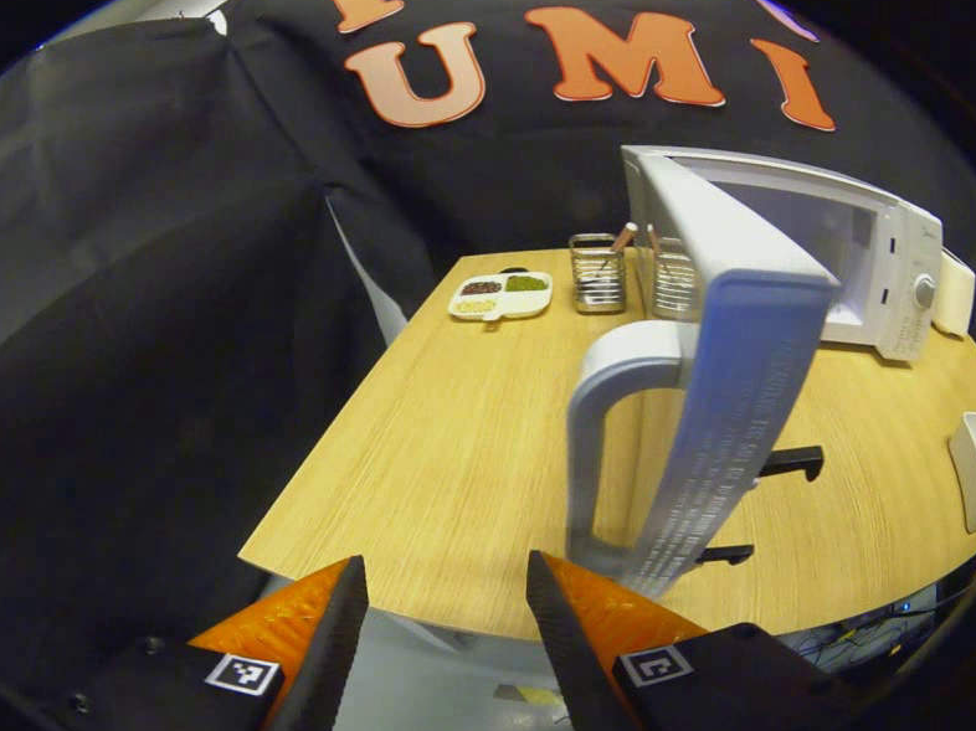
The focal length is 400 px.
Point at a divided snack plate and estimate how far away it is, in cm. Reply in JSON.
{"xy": [501, 294], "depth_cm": 59.9}
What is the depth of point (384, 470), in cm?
36.3
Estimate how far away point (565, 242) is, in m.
0.809
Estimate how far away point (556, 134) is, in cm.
61.2
